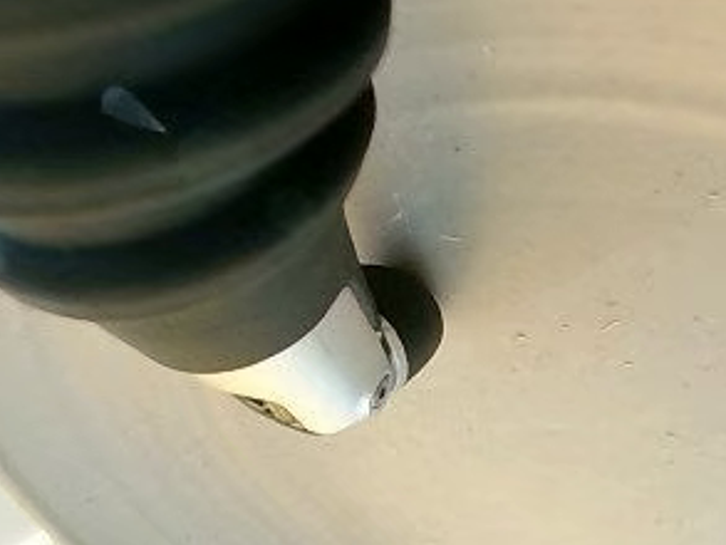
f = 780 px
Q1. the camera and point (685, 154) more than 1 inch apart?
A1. Yes

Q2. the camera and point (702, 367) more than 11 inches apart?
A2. No

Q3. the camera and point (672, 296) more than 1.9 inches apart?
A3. Yes

